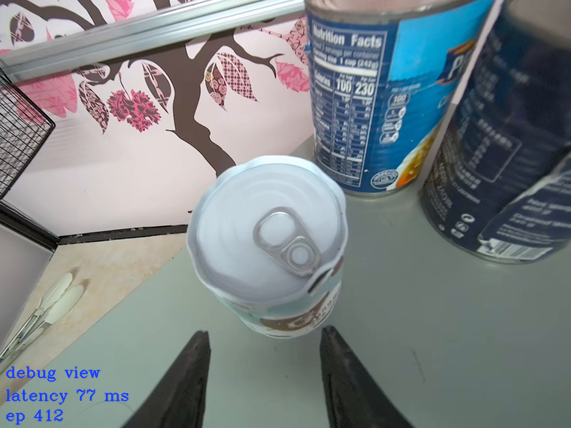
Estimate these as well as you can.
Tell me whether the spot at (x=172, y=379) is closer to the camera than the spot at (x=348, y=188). Yes
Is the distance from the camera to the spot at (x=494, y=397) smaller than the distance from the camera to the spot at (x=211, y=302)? Yes
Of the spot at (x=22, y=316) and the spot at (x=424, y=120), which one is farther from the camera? Farther: the spot at (x=22, y=316)
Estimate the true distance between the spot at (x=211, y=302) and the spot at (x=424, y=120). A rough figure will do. 16 cm or so.
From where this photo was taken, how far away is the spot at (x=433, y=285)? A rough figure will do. It's roughly 15 cm from the lens.
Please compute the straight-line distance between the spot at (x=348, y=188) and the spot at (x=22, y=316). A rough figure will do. Around 82 cm, point to point.
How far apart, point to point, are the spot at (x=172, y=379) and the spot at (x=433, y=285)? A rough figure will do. Just about 14 cm.
